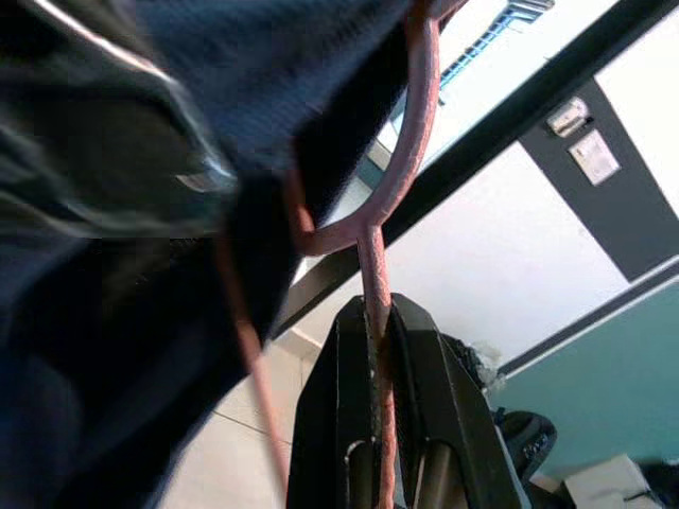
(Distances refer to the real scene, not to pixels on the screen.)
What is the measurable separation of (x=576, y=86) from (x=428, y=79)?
106.2 cm

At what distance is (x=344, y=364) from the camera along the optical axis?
0.079 metres

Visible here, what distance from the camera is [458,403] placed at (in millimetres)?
73

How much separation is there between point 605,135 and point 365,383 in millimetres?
1197

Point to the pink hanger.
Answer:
(408,139)

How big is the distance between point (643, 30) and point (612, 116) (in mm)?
184

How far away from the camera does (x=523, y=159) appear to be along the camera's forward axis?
1.060 m

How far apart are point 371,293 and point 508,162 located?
107.4 centimetres

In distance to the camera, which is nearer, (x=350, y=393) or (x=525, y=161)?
(x=350, y=393)

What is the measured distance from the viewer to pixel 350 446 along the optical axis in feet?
0.209

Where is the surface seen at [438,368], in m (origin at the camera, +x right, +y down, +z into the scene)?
(0.018, 0.022, 0.077)

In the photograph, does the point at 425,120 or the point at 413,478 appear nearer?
the point at 413,478

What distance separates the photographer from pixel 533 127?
101.5 cm

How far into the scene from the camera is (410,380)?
0.075m

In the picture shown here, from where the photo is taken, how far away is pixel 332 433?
0.069 meters

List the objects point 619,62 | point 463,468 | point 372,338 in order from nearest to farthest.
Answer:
point 463,468 → point 372,338 → point 619,62

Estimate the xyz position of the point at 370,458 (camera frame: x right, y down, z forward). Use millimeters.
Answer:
(5, 33, 65)

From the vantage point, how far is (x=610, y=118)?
102.2 cm
